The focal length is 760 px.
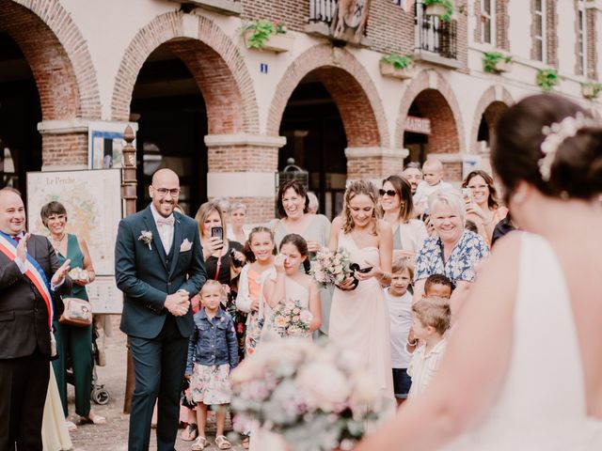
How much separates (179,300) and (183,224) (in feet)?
1.91

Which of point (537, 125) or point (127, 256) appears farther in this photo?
point (127, 256)

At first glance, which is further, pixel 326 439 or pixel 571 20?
pixel 571 20

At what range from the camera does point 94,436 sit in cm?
661

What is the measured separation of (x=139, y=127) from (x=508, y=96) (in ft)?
31.8

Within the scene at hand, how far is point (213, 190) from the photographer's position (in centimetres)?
1270

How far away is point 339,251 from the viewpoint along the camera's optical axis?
5625mm

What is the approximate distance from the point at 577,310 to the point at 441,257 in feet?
11.6

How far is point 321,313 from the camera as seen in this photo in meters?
6.14

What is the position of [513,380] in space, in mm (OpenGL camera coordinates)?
(471, -344, -1692)

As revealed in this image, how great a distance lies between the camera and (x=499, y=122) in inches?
73.9

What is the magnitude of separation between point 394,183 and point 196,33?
585 centimetres

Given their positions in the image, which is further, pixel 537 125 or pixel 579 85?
pixel 579 85

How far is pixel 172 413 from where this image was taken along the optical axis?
220 inches

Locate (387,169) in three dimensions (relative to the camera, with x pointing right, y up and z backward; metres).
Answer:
(1.79, 1.17, -15.86)

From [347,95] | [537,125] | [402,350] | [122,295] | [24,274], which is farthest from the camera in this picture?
[347,95]

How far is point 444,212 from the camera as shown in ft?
16.6

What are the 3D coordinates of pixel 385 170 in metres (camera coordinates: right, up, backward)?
(1.75, 1.14, -15.80)

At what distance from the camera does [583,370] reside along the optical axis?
1.71 meters

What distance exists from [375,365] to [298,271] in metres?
1.07

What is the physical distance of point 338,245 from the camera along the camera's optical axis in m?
6.29

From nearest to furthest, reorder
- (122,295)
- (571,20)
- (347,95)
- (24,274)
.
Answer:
(24,274) < (122,295) < (347,95) < (571,20)

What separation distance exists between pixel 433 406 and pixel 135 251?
4046 millimetres
